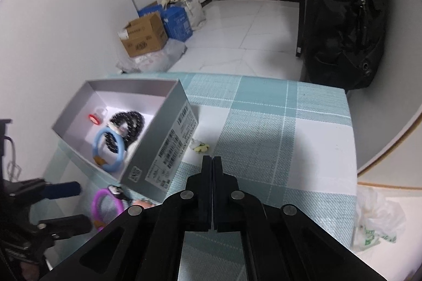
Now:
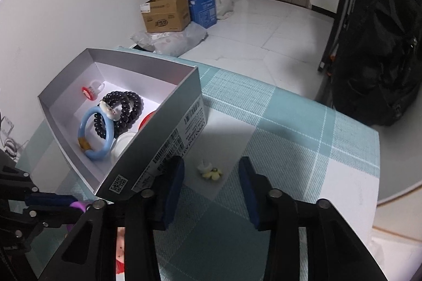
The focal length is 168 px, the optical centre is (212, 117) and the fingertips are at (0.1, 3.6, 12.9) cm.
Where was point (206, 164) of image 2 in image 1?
[195, 141]
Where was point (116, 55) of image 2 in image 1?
[113, 82]
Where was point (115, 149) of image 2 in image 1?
[127, 158]
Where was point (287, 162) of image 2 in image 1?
[259, 128]
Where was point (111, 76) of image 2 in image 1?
[111, 101]
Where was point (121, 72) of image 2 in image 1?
[120, 96]
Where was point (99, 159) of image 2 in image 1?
[114, 170]
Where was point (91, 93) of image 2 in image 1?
[97, 118]
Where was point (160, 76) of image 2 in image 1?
[151, 93]
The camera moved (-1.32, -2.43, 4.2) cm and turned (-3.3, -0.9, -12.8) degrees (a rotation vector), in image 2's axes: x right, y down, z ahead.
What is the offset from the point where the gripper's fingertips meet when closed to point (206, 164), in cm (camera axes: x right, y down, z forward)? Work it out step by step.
Match in image 1: (195, 141)
Lens distortion: small
With the camera's turn undone = (195, 141) rotated by (3.3, 0.9, 12.8) degrees = (194, 127)
Parallax in y = 127 - 164 = -37 px
Pixels from centre = 127 - 117 = 10 px
Depth = (focal length * move down - pixels from centre * move ahead) / parallax = (168 * (-2.43) - 10 * 4.2) / (-37) = (-408.24 - 42) / (-37) = -450.24 / (-37) = 12.2 cm
Right of the camera = (x - centre x) * depth / focal length = (206 - 212) * 12.2 / 168 = -0.4 cm
Down from the camera = (y - centre y) * depth / focal length = (164 - 117) * 12.2 / 168 = 3.4 cm
From the fingertips = (right, down, depth) - fingertips = (-0.4, 3.4, 12.2) - (0.1, 3.6, 12.9) = (-0.5, -0.2, -0.7) cm
Is that point where the fingertips would close? yes
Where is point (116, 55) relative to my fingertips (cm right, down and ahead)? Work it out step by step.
Match in image 1: (113, 82)
Lens distortion: large, but it has little effect on this depth
With the camera's turn undone = (113, 82) rotated by (3.3, 0.9, 12.8) degrees = (126, 51)
Parallax in x = 126 - 116 = 10 px
Pixels from centre = 126 - 212 = -86 px
Depth = (focal length * move right - pixels from centre * move ahead) / parallax = (168 * (-1.32) - (-86) * 4.2) / 10 = (-221.76 - (-361.2)) / 10 = 139.44 / 10 = 13.9 cm
Right of the camera ~ -9.5 cm
Down from the camera ~ -6.1 cm
From the fingertips = (right, down, depth) - fingertips = (-9.5, -6.1, 13.9) - (0.1, 3.6, 12.9) = (-9.6, -9.7, 1.0) cm
Is that point where the fingertips would close? no
